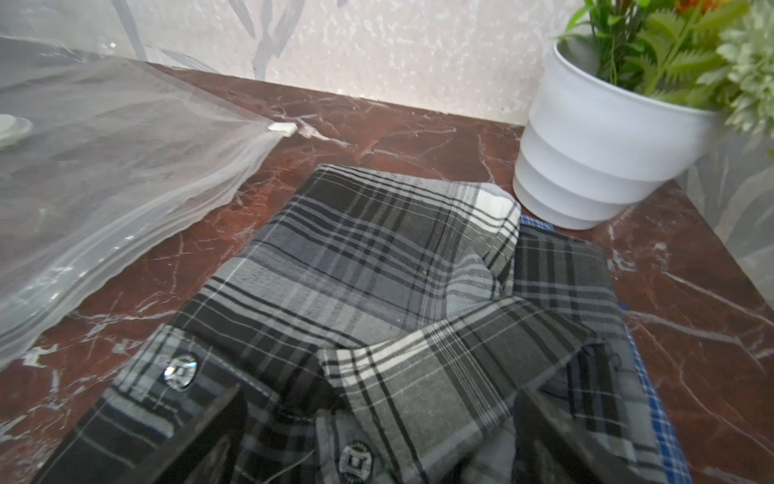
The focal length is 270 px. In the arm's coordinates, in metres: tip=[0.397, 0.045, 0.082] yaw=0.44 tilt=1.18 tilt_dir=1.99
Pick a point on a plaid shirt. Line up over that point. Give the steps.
Plaid shirt: at (388, 311)
Spot straight below the gripper: (372, 434)
Offset right in the picture ~ 0.005 m
Offset up in the picture ~ 0.048 m
Picture right, in the arm's axes = (cos(yaw), sin(yaw)) = (cos(0.44), sin(0.44)) = (0.905, 0.426)
Picture up, in the arm's axes = (-sin(yaw), cos(yaw)) = (-0.426, 0.905)
Move = offset right * picture right + offset up * picture up = 0.005 * (0.905, 0.426) + 0.048 * (-0.426, 0.905) = (-0.016, 0.046) m
Goal = tip + move = (0.397, 0.045) + (-0.016, 0.046) = (0.381, 0.091) m
Distance to move = sqrt((-0.016)**2 + 0.046**2) = 0.049 m
Already lined up (within 0.02 m)? 0.049 >= 0.02, so no
